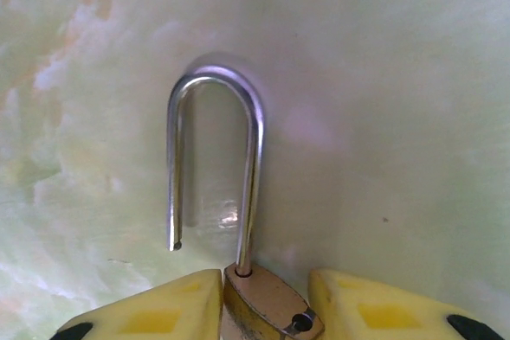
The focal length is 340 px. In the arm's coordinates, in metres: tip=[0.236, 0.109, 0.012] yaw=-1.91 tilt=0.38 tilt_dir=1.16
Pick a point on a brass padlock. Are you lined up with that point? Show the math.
Brass padlock: pixel (263, 311)
Spot straight below the gripper: (270, 283)
Gap right in the picture ~ 0.002 m
Gap up in the picture ~ 0.002 m
Picture right, in the arm's axes = (cos(yaw), sin(yaw)) = (cos(-1.91), sin(-1.91)) = (-0.333, -0.943)
Picture up, in the arm's axes = (-sin(yaw), cos(yaw)) = (0.943, -0.333)
Move = gap right * picture right + gap up * picture up = 0.002 * (-0.333, -0.943) + 0.002 * (0.943, -0.333) = (0.001, -0.003) m
New position = tip + move = (0.236, 0.109) + (0.001, -0.003) = (0.237, 0.106) m
Length of the move = sqrt(0.001**2 + (-0.003)**2) = 0.003 m
Lined up (within 0.02 m)? 0.003 < 0.02, so yes
